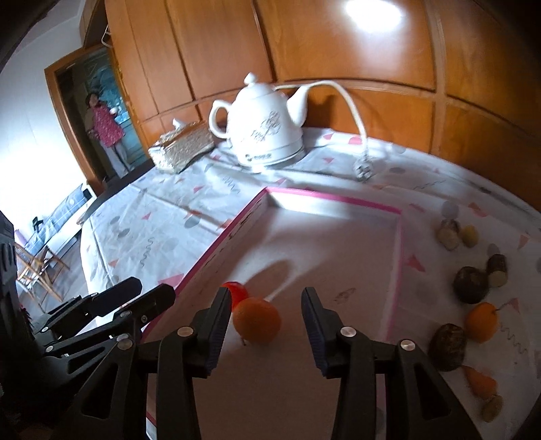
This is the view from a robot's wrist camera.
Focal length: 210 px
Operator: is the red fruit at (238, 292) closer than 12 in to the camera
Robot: yes
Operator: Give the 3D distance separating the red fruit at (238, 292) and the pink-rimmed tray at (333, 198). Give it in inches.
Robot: Somewhere around 6.4 in.
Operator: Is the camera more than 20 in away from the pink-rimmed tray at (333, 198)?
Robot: no
